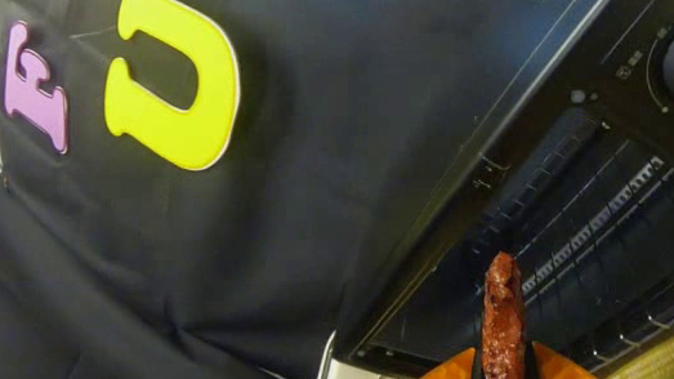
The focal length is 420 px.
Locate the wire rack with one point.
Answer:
(621, 219)

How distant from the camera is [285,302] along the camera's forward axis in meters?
0.861

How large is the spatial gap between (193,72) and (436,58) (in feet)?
1.222

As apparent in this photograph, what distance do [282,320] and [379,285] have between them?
0.745m

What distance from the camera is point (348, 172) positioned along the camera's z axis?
2.122 ft

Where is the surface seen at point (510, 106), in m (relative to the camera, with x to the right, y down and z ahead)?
(0.062, -0.035, 0.139)

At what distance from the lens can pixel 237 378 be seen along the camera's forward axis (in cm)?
107.5

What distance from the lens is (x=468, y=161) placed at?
161 millimetres

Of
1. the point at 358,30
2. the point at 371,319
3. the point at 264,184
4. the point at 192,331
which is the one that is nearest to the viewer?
the point at 371,319

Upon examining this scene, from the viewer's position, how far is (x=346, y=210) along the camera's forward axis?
69.6 centimetres

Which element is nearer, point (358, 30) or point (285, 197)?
point (358, 30)

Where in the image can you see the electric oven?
(621,129)

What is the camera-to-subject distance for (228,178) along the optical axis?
0.711 m

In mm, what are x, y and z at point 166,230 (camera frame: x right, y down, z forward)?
(-374, 95, 838)

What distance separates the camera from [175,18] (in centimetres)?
56.0

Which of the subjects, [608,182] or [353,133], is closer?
[608,182]

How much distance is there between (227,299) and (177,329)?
1.011 ft

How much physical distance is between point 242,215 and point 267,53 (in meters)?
0.333

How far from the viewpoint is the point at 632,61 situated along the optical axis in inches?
4.24
